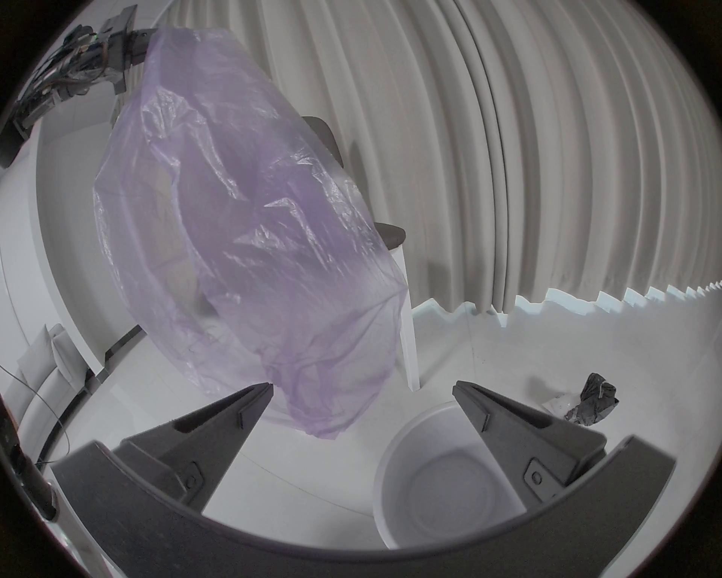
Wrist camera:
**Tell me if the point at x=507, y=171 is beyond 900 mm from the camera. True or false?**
false

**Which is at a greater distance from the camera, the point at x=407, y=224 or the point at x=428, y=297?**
The more distant is the point at x=428, y=297.

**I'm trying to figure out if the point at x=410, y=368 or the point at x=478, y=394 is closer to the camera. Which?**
The point at x=478, y=394 is closer.

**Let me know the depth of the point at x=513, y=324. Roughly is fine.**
The depth is 594 mm.

